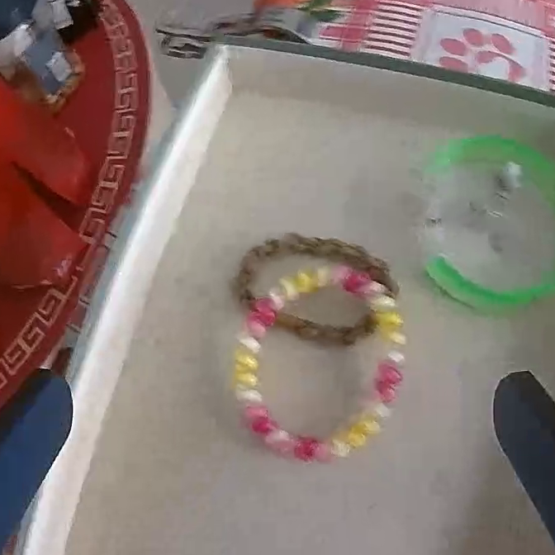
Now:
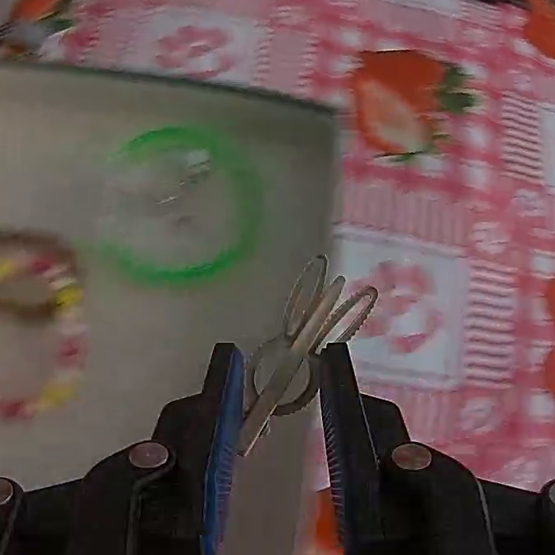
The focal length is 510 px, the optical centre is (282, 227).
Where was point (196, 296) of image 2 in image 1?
[518, 322]
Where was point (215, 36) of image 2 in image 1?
[499, 42]
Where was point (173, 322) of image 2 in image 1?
[495, 349]
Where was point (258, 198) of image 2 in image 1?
out of view
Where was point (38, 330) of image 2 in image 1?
[339, 357]
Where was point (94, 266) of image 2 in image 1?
[408, 286]
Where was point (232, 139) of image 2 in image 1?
[543, 153]
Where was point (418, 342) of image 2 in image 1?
out of view
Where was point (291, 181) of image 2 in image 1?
out of view
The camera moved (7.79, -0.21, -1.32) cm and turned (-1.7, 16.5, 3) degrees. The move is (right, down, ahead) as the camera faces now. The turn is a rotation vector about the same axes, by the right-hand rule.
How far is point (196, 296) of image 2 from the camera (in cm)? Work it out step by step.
In image 1: (518, 322)
Lens distortion: too large to triangulate
Depth ≈ 22.2 cm
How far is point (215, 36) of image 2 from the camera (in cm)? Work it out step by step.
In image 1: (499, 42)
Lens distortion: too large to triangulate
Depth ≈ 28.7 cm
